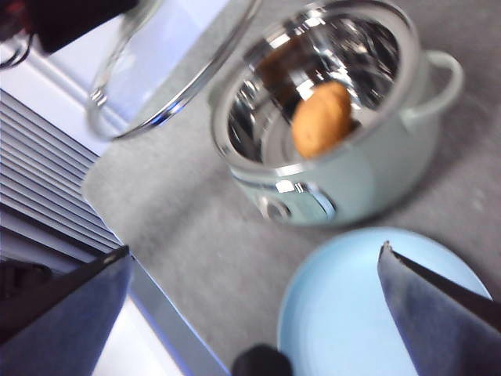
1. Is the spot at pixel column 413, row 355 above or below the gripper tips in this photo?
below
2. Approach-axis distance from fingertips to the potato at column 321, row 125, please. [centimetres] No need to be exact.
26
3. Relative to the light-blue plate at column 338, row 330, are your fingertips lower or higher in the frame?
higher
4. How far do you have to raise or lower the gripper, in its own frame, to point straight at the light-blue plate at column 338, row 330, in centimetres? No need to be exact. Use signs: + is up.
-19
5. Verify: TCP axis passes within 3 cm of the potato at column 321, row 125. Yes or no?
no
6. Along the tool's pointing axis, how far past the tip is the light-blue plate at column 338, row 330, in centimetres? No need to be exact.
17
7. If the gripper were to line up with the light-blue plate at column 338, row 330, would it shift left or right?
right
